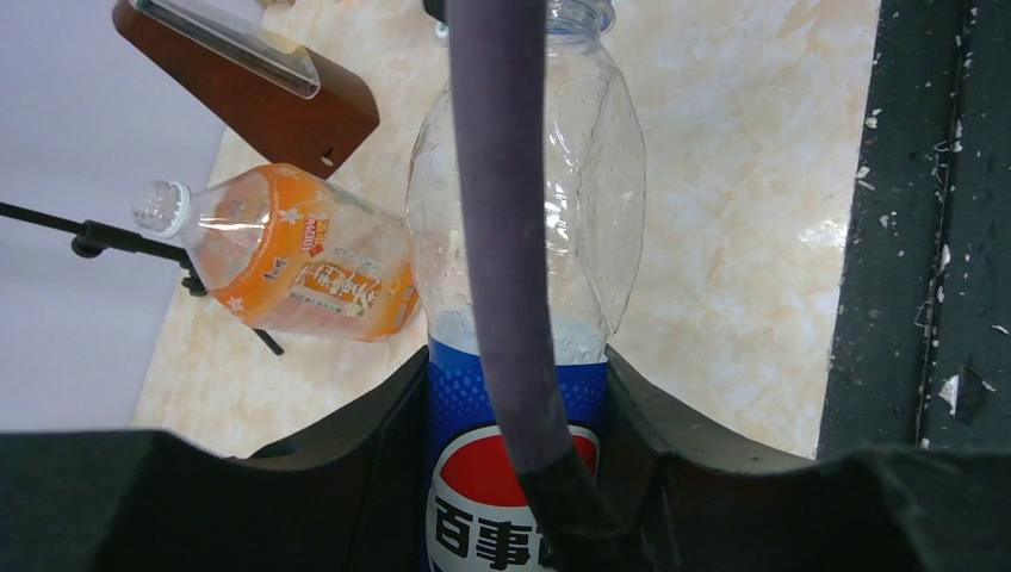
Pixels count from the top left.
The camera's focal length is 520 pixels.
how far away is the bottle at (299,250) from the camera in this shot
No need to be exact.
31 centimeters
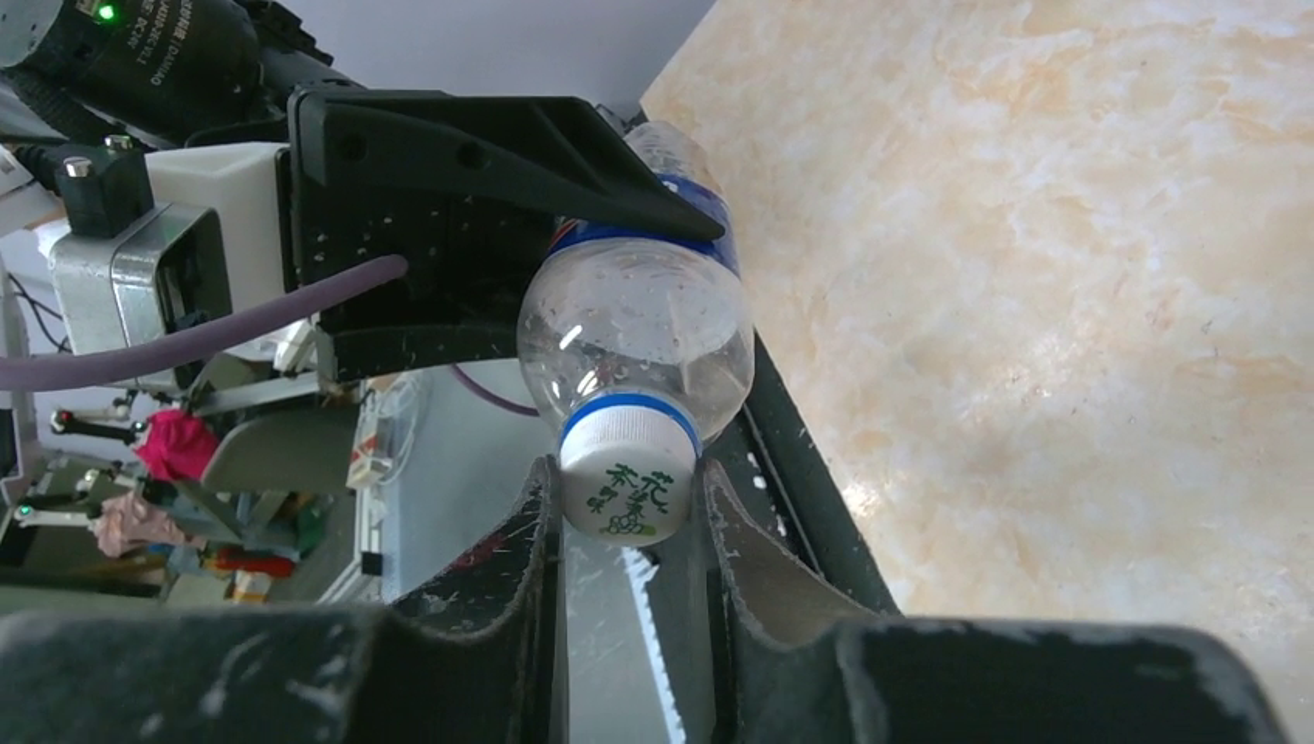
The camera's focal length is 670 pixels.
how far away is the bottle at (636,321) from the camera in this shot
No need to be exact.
18 centimeters
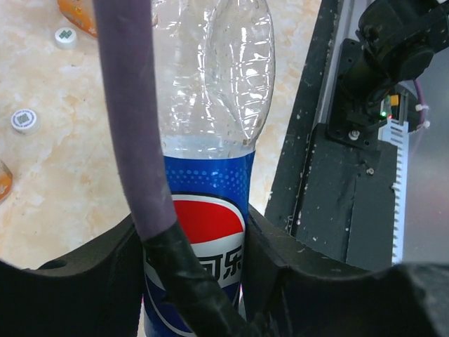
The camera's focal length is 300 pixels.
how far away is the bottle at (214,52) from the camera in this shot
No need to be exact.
10 centimeters
